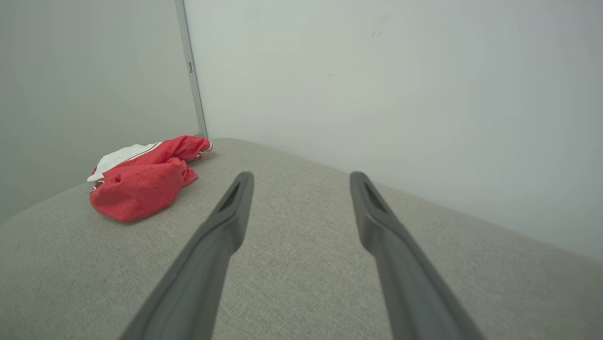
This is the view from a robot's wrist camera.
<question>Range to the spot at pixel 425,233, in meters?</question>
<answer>Estimated at 0.325 m.</answer>
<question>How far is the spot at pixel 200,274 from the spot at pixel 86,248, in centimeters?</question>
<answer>They're about 35.7 cm apart.</answer>
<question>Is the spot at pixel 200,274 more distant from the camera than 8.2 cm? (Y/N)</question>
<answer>N</answer>
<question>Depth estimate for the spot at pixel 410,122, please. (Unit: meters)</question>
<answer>About 0.522 m.</answer>
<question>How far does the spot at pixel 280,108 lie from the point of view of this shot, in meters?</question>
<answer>Close to 0.733 m.</answer>
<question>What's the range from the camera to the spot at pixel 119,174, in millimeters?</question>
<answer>335 mm or so.</answer>
